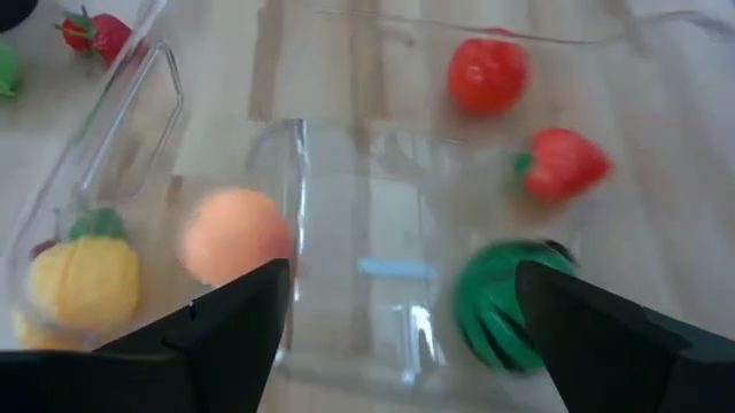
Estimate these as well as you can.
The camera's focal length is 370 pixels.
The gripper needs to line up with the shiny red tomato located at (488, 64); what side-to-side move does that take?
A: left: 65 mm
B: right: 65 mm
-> B
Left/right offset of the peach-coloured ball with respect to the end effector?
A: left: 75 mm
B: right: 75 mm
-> A
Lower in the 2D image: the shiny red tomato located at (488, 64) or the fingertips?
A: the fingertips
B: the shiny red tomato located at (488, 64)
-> A
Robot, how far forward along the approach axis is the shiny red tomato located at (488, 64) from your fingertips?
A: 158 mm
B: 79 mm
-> A
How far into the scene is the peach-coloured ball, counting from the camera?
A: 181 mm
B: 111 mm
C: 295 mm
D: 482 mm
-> A
